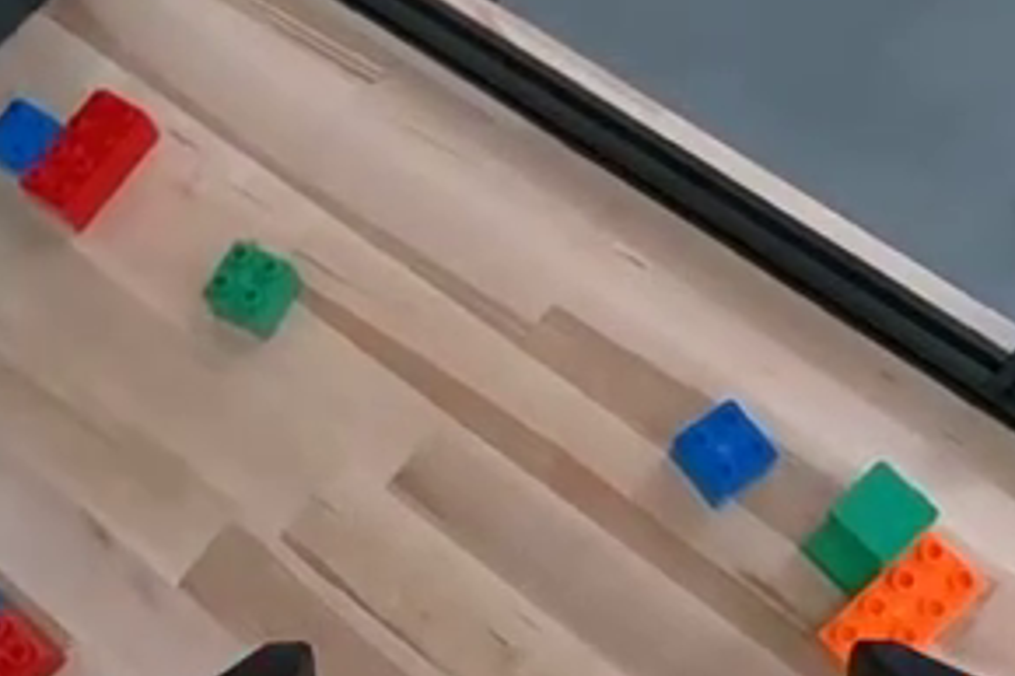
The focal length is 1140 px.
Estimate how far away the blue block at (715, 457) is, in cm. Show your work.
Physical size ≈ 3.5 cm
Opposite edges: (688, 479), (754, 428)
Size in the image = √((754 − 688)² + (479 − 428)²) = 83 px
Depth = focal length × physical size ÷ size in the image = 1140 × 3.5 ÷ 83 = 48.1 cm
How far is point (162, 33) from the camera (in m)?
0.583
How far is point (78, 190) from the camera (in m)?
0.538
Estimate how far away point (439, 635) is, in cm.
48.1
